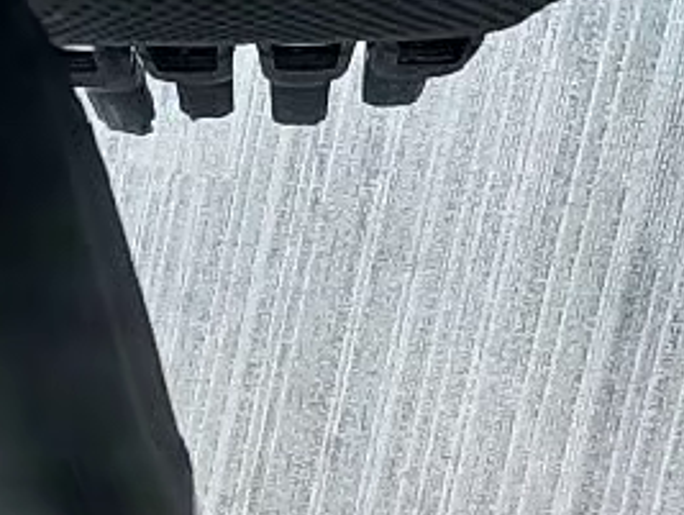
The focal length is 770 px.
1. What's the camera's distance to the spot at 165,480 (cm)?
6.8 cm
2. Could you work out the distance between the spot at 165,480 and the spot at 439,196 (cm)?
61.7 cm
3. In this picture, how far from the camera is the spot at 669,485 (cm)?
59.3 cm
4. Ranking the spot at 198,262 and the spot at 416,488 by distance from the camera, which comes out farther?
The spot at 198,262
5. Report the point-to-point distance between the spot at 669,485 and the spot at 198,262. I need it in cm.
45.6 cm
6. Taking depth into account, what's the distance between the spot at 600,252 and the spot at 416,488 (cm)?
24.4 cm
7. Give the depth of the spot at 600,252 relative to the camera. I need it in cm.
62.0 cm
